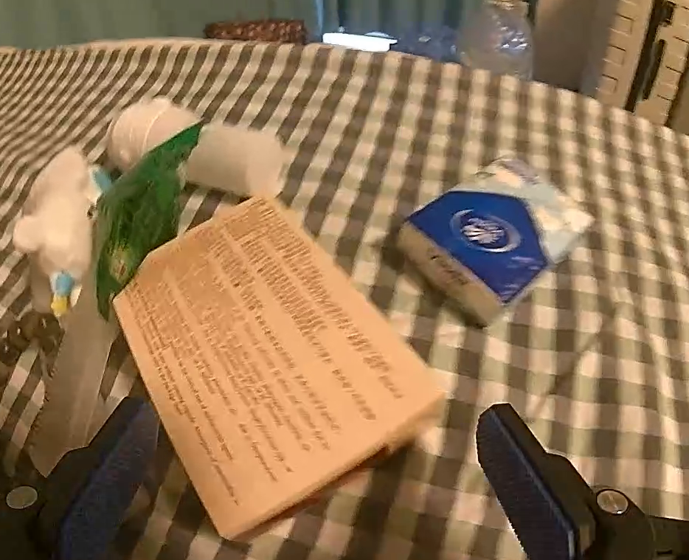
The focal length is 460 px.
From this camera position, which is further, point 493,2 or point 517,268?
point 493,2

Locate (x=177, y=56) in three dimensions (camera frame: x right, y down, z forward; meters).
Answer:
(-0.124, -0.169, 0.296)

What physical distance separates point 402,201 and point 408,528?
0.452 ft

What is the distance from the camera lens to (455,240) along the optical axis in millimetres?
163

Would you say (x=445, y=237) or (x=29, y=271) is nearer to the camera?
(x=445, y=237)

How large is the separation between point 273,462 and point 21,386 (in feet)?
0.418

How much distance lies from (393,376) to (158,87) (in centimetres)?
27.6

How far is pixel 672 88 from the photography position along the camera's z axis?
101.6cm

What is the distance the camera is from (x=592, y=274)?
0.174 m

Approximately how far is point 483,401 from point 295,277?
0.246 feet

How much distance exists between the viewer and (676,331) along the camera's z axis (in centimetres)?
15.3

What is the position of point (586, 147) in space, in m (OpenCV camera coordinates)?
(0.138, -0.074, 0.224)

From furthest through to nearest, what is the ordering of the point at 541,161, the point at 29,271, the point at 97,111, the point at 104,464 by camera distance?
the point at 97,111
the point at 541,161
the point at 29,271
the point at 104,464

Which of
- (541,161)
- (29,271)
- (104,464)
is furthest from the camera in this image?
(541,161)

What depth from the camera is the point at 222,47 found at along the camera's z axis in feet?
0.948

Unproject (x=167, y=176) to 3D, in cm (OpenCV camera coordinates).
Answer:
(-5.9, -3.5, 14.1)

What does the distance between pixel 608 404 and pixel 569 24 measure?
1.722 m

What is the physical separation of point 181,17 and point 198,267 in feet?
4.028

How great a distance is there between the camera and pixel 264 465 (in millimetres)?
110

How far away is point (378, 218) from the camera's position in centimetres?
19.8

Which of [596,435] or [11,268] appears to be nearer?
[596,435]

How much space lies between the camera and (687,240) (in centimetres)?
18.5

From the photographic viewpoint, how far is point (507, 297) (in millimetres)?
151
